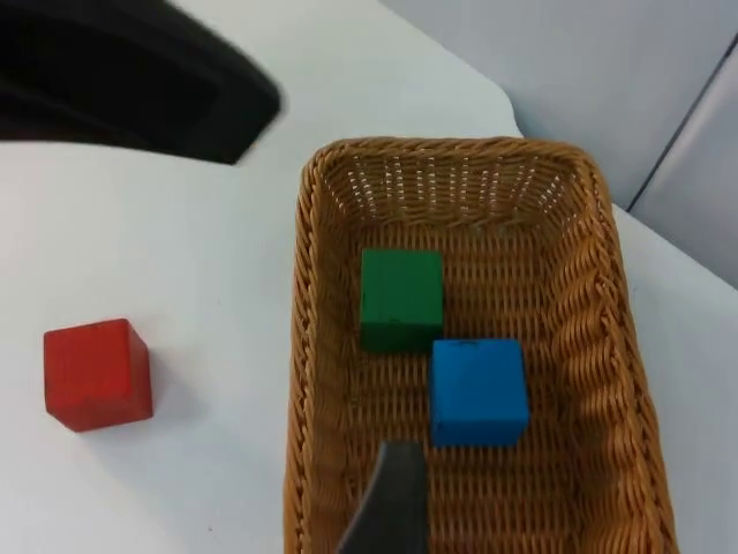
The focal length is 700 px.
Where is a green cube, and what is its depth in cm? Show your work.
Position in the image: (400, 279)
Edge pixels: (401, 249), (401, 351)
Size in pixels = 351 − 249 = 102 px
True size ≈ 6.5 cm
Depth = focal length × true size ÷ size in pixels = 700 × 6.5 ÷ 102 = 44.6 cm
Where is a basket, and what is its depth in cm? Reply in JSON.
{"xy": [516, 212], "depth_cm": 49.3}
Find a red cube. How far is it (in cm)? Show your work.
Position in the image: (96, 362)
Edge pixels: (46, 384), (148, 367)
Size in pixels = √((148 − 46)² + (384 − 367)²) = 103 px
True size ≈ 6.0 cm
Depth = focal length × true size ÷ size in pixels = 700 × 6.0 ÷ 103 = 40.8 cm
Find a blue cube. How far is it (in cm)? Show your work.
Position in the image: (477, 377)
Edge pixels: (479, 339), (479, 444)
Size in pixels = 444 − 339 = 105 px
True size ≈ 6.4 cm
Depth = focal length × true size ÷ size in pixels = 700 × 6.4 ÷ 105 = 42.7 cm
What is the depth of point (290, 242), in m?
0.504
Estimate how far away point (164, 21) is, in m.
0.122
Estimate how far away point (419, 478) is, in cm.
10.1
